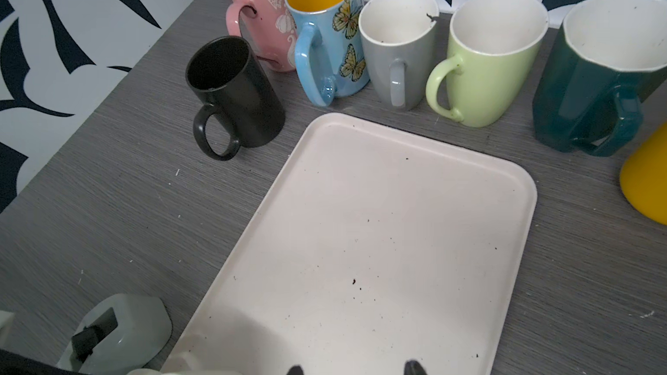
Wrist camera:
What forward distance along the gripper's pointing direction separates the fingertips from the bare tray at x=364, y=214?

22.1 centimetres.

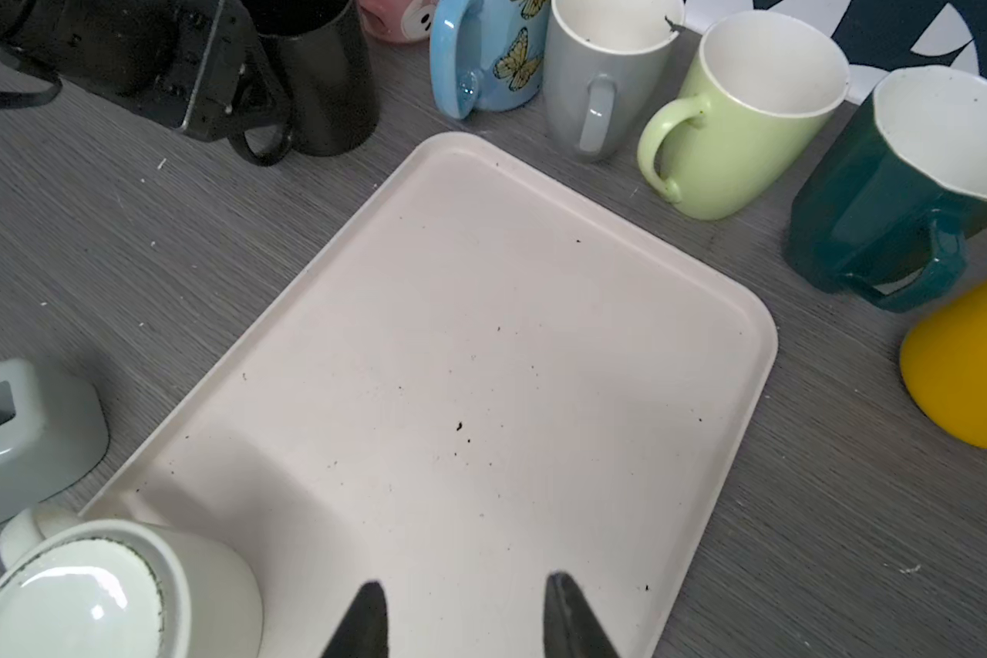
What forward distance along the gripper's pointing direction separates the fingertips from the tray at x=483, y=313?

23.1 centimetres.

